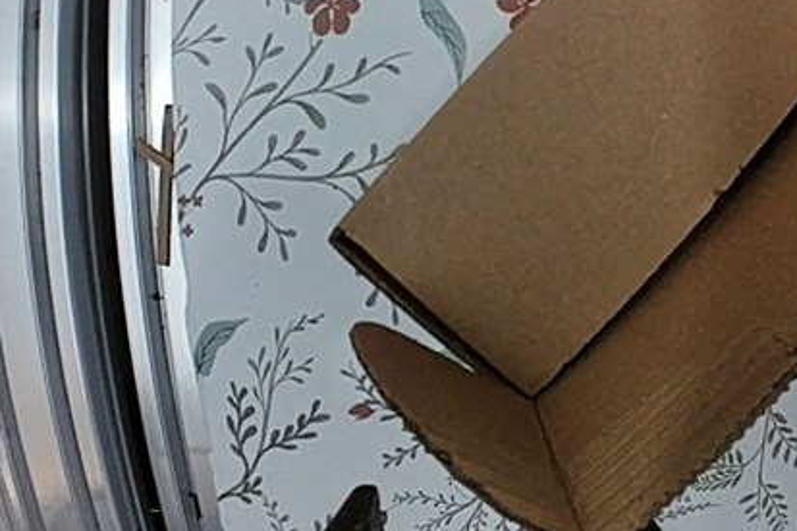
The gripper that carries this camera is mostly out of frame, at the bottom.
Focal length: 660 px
Input: Work out how much the end effector should move sideways and vertically to point at the box seen at (630,224). A rough figure will do. Use a full sentence.
Output: The horizontal and vertical correction to target the box seen at (630,224) is 0.03 m right and 0.03 m up.
Input: How far does the TCP still need to travel forward to reach the level of the box seen at (630,224)? A rough figure will do. Use a full sentence.
Output: Projected onto the approach axis, the distance from the fingertips to the box seen at (630,224) comes to 0.04 m.
